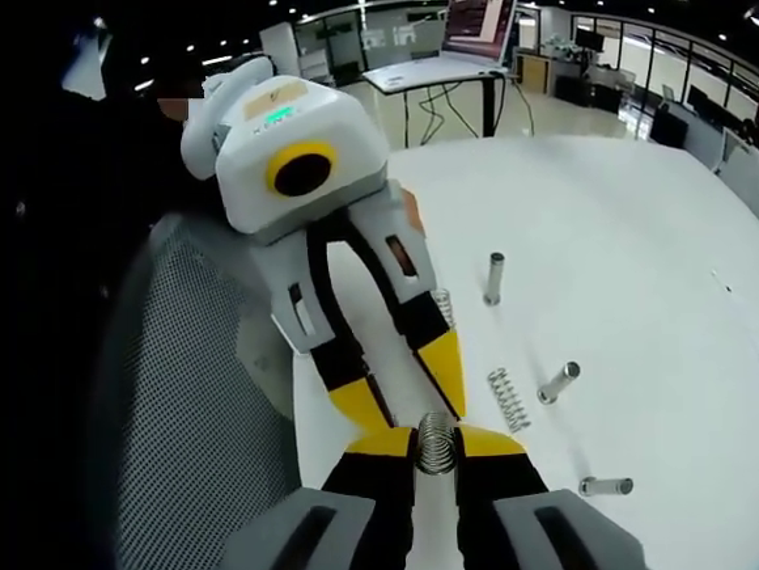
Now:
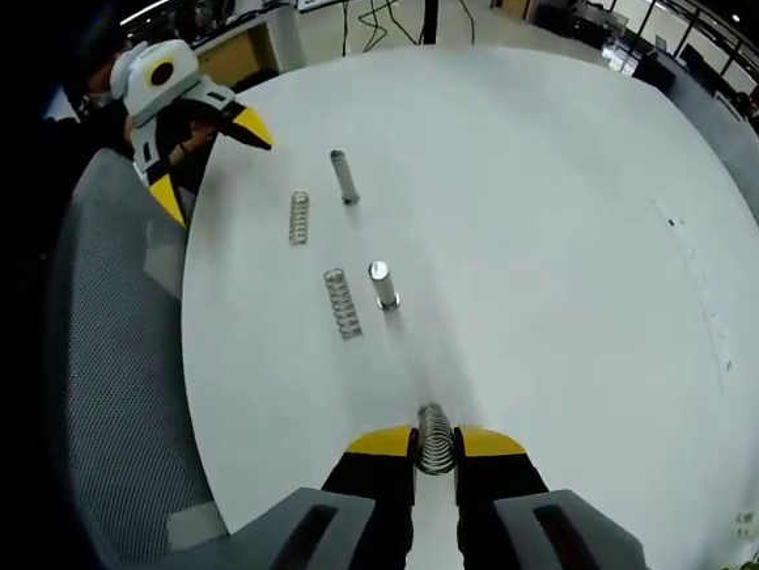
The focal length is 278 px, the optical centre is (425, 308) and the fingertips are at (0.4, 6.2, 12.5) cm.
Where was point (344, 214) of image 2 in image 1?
[488, 313]
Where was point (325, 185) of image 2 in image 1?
[460, 280]
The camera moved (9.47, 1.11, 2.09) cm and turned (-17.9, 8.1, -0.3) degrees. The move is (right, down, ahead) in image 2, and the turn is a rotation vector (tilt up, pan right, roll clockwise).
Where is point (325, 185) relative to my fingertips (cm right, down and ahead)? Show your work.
In image 1: (460, 280)
Lens distortion: too large to triangulate
Depth: about 24.3 cm
Right of the camera: about -9.9 cm
Down from the camera: about -12.2 cm
Offset = (right, down, depth) - fingertips = (-9.9, -12.2, 24.3) - (0.4, 6.2, 12.5) = (-10.3, -18.4, 11.8) cm
Between the fingers? no
